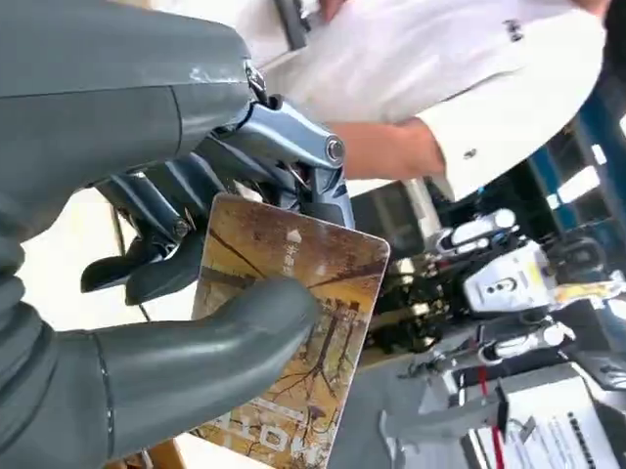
Operator: How far back from the lens is the point at (x=483, y=327)? I need it in cm. Tell me briefly.
Robot: Roughly 196.3 cm.
Operator: Work out how far the point at (x=497, y=116) is from the point at (x=483, y=327). I need it in cm. Tell me briefly.
Robot: Best guess: 154.8 cm.
Operator: What is the depth value of the point at (x=598, y=258)? I need it in cm. Answer in a sentence.
Robot: The camera is 186.9 cm from the point at (x=598, y=258).
Operator: Where along the depth axis is the point at (x=497, y=116), counting from the camera? I need it in cm. Tell me briefly.
Robot: 64.5 cm from the camera.
Operator: Tell me how much more distant the point at (x=488, y=21) is than the point at (x=248, y=28). I need it in cm. Tell me briefly.
Robot: Roughly 9.8 cm farther from the camera.
